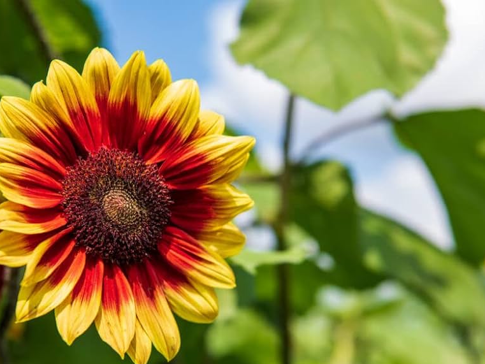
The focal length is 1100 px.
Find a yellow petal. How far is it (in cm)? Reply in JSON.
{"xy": [129, 102], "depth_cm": 47.0}
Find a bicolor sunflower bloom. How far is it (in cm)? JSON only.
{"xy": [115, 201], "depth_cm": 49.3}
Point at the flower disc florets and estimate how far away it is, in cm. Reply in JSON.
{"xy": [116, 205], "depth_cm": 49.3}
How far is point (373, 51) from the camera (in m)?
0.638
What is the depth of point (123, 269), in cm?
48.4
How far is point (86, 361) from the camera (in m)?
0.622
